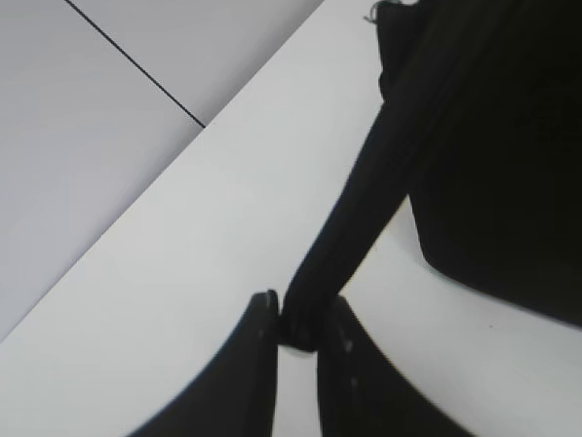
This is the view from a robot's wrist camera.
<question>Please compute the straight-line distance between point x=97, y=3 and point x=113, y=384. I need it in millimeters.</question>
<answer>Around 301 mm</answer>
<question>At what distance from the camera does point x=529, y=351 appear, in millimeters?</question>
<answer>Around 256 mm</answer>
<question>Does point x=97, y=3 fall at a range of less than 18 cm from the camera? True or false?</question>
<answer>False</answer>
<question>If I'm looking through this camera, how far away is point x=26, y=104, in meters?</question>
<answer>Around 0.373 m</answer>
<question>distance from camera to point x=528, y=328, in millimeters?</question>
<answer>Around 261 mm</answer>
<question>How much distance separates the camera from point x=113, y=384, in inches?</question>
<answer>Around 15.5 in</answer>
